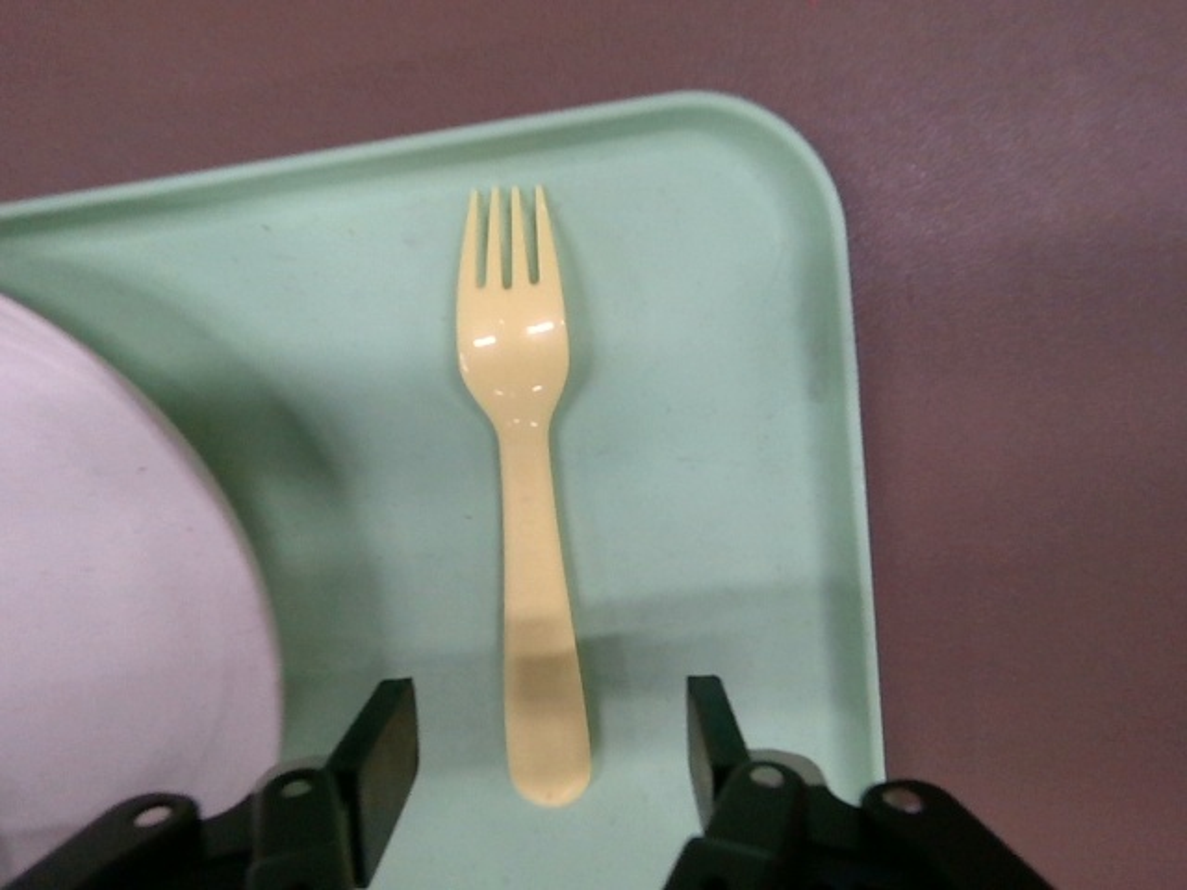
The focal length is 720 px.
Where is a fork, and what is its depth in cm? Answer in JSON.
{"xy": [525, 501], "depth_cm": 17.6}
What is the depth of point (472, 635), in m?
0.19
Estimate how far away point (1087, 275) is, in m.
0.17
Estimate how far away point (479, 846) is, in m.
0.20
